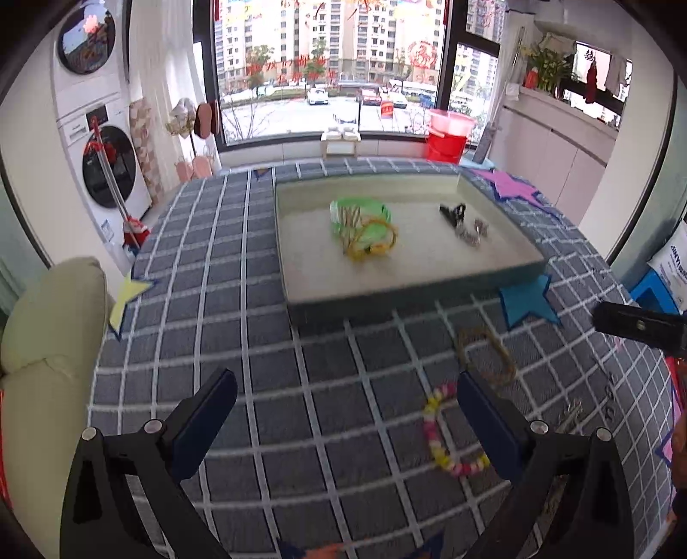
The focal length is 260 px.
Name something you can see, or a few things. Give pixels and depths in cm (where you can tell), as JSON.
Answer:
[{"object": "green bangle", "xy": [365, 211]}, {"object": "black clip", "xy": [453, 213], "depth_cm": 31.4}, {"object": "shallow grey tray", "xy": [412, 293], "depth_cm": 21.2}, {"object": "yellow cord bracelet", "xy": [374, 241]}, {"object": "brown bead bracelet", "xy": [487, 353]}, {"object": "pink-yellow bead bracelet", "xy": [442, 434]}]

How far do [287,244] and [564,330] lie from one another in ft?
1.070

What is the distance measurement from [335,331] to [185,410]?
5.89 inches

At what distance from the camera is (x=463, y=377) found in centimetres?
10.1

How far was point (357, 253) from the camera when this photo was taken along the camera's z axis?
26.4cm

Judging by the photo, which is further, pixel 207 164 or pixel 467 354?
pixel 207 164

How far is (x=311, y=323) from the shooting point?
0.687ft

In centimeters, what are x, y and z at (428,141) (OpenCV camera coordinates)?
(63.1, -116.5, 172.0)

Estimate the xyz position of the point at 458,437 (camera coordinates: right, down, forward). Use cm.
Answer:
(8.0, 10.2, 15.7)

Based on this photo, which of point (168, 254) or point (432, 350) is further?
point (168, 254)

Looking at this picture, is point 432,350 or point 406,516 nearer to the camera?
point 406,516

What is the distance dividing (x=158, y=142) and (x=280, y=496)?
198.1 centimetres

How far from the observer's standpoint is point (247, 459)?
5.68 inches

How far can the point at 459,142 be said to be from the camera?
5.197ft

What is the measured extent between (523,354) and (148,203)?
2.001m

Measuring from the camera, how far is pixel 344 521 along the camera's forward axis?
0.120 m

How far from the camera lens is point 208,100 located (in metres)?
1.342

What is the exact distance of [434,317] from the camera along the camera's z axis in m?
0.227
